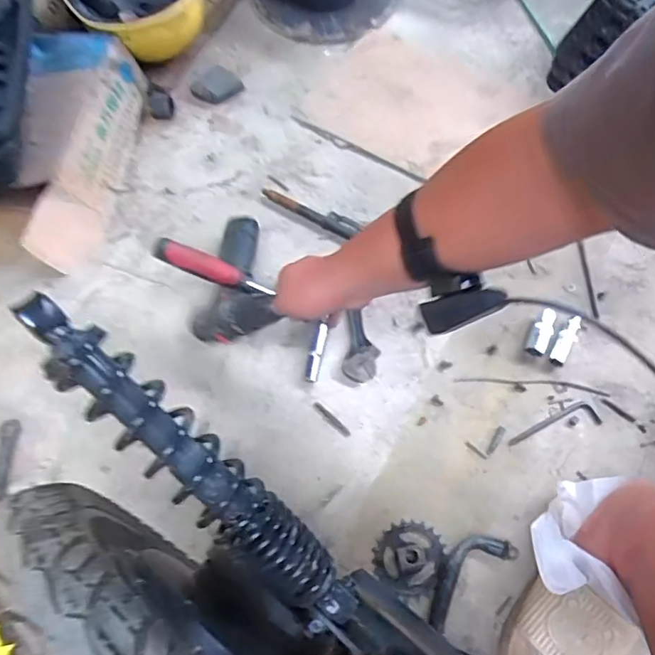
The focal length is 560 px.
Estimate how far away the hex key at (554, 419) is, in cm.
73.9
